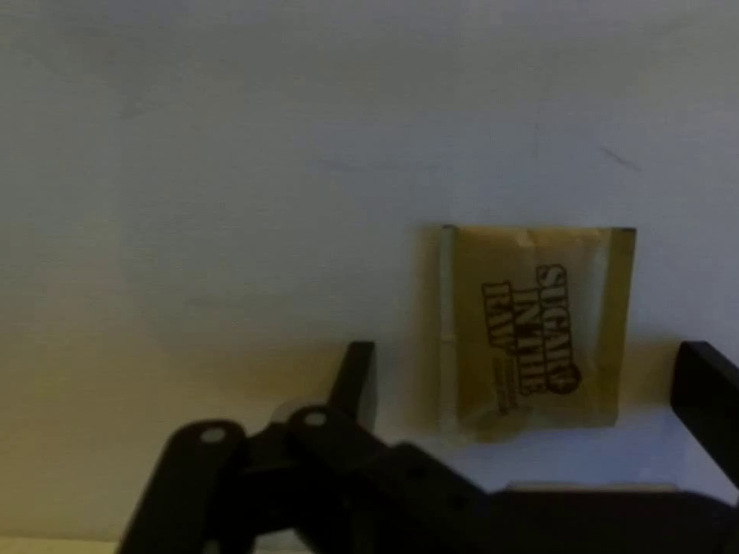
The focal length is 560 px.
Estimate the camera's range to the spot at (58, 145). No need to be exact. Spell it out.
six inches
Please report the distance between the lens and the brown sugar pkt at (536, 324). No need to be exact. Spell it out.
six inches
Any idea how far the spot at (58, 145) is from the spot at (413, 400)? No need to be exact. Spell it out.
five inches
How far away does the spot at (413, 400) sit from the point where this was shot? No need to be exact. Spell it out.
six inches
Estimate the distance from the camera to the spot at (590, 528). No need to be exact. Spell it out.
three inches
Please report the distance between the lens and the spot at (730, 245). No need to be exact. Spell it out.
six inches
